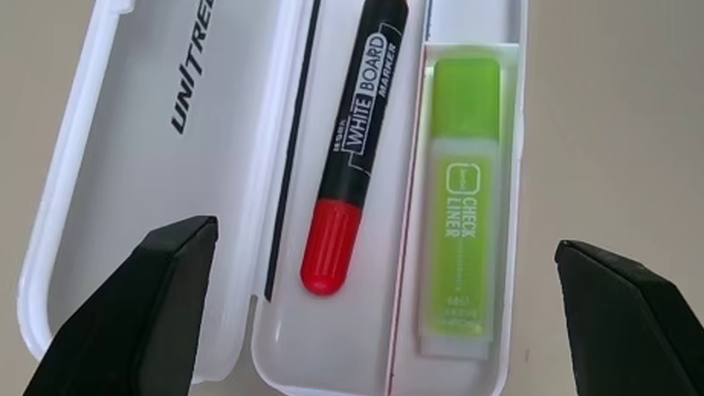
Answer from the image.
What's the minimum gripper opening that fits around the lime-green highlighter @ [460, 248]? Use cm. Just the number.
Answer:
2.5
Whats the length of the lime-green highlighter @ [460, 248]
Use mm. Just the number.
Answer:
112
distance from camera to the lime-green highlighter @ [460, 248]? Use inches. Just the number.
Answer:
8.2
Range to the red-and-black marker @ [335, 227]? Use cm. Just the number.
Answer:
21.7
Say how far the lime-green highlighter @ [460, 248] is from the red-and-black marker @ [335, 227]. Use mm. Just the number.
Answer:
45
